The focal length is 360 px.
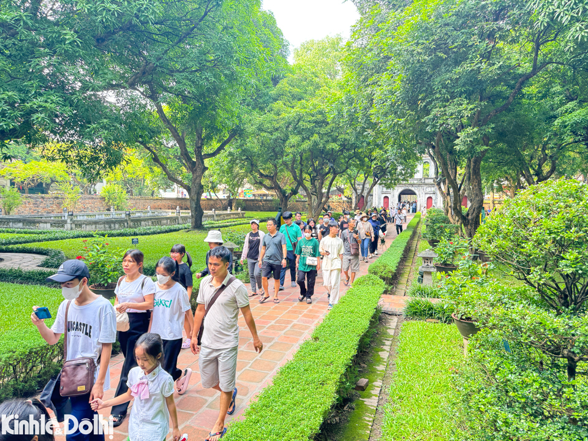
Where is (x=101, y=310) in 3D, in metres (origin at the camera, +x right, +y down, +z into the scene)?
(-1.59, 0.74, 2.95)

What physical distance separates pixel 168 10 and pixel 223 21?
192 cm

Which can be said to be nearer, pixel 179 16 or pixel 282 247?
pixel 282 247

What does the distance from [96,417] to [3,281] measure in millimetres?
8457

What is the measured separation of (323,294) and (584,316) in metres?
5.88

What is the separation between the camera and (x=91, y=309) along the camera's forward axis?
115 inches

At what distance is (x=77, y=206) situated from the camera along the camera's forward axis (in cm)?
3809

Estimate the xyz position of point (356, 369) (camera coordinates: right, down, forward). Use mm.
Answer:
(798, 1914, 4578)

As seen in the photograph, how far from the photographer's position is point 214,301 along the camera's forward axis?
343 centimetres

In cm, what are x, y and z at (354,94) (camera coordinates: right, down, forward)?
(272, -567, 1608)

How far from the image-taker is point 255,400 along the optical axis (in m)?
3.86

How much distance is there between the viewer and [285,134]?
19.5 metres

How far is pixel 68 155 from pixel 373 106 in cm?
1127

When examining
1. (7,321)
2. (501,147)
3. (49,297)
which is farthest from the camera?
(501,147)

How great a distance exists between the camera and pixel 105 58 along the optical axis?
33.8ft

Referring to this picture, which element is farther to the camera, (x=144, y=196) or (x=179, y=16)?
(x=144, y=196)

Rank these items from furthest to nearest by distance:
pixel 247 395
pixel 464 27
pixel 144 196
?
1. pixel 144 196
2. pixel 464 27
3. pixel 247 395

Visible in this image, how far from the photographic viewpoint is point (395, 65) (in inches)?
425

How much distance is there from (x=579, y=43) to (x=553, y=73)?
335 centimetres

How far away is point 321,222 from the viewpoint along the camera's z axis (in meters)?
14.3

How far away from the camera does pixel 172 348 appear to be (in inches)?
148

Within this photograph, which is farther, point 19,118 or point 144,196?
point 144,196

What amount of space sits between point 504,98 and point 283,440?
482 inches
